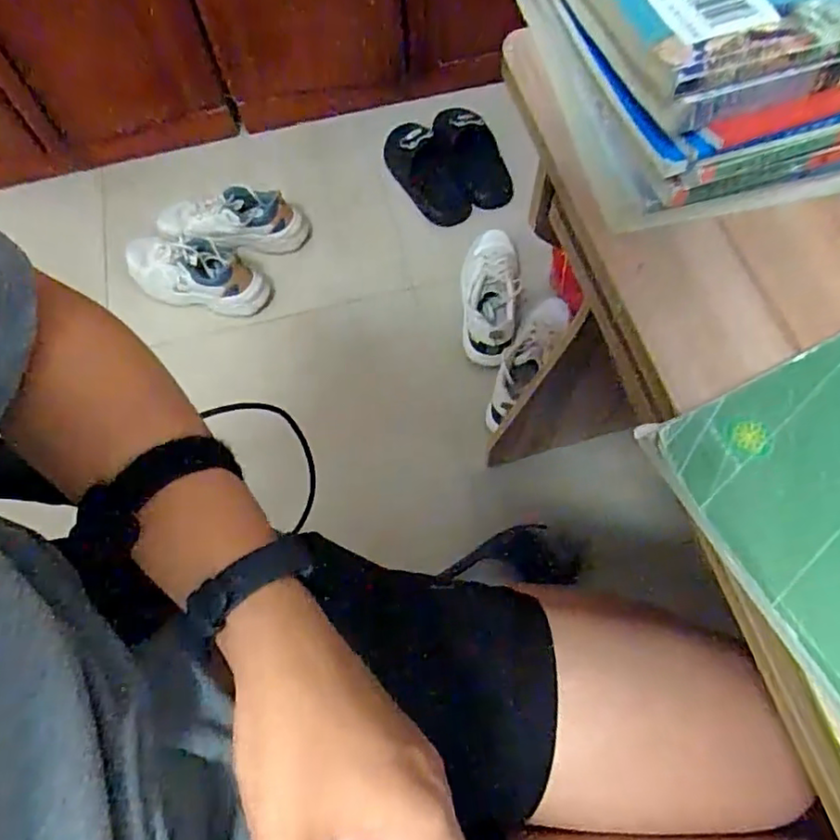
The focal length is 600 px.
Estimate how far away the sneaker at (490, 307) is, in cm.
112.2
